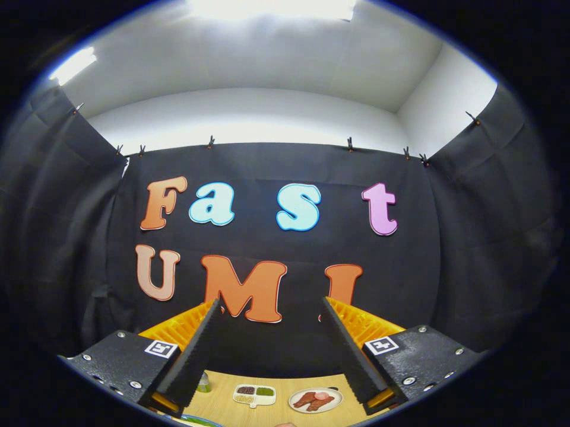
**Taking 36 cm as the threshold, is the spot at pixel (304, 213) beyond it from the camera? Reply YES or NO.**
YES

**Taking 170 cm as the threshold, is the spot at pixel (304, 280) beyond it from the camera? Reply YES or NO.**
NO

**Taking 95 cm as the threshold, is the spot at pixel (316, 89) beyond it from the camera? Reply YES or NO.**
YES

**Taking 100 cm as the threshold, is the spot at pixel (402, 283) beyond it from the camera? Reply YES or NO.**
NO

**Taking 200 cm as the threshold, is the spot at pixel (354, 190) beyond it from the camera? Reply YES or NO.**
NO

